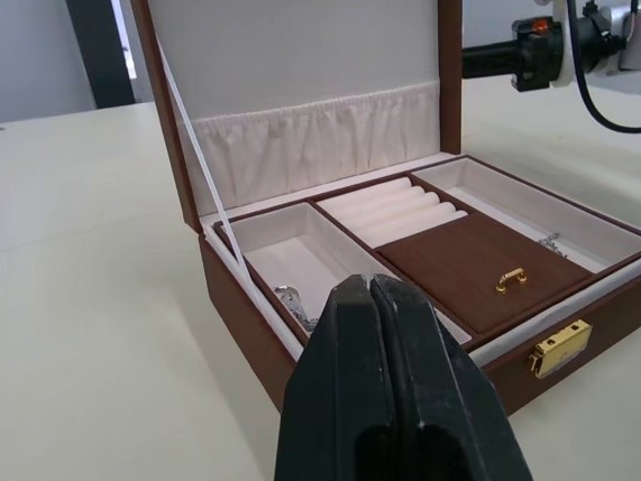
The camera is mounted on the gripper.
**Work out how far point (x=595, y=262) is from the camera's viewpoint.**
About 267 millimetres.

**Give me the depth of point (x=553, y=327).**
About 194 millimetres.

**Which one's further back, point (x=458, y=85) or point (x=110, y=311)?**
Point (x=458, y=85).

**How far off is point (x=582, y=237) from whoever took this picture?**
About 278 millimetres.

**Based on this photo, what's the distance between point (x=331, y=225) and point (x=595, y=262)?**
About 164 millimetres.

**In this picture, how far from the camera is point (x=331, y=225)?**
About 267 millimetres.

